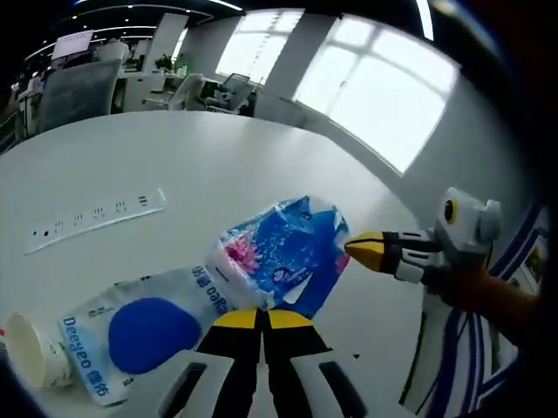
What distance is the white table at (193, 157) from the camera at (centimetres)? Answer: 38.8 centimetres
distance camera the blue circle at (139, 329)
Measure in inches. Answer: 5.1 inches
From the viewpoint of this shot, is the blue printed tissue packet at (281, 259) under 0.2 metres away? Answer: yep
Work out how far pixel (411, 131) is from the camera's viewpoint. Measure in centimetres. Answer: 128.9 centimetres
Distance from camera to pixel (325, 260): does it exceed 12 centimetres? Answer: yep
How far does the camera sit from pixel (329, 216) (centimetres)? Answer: 17.4 centimetres
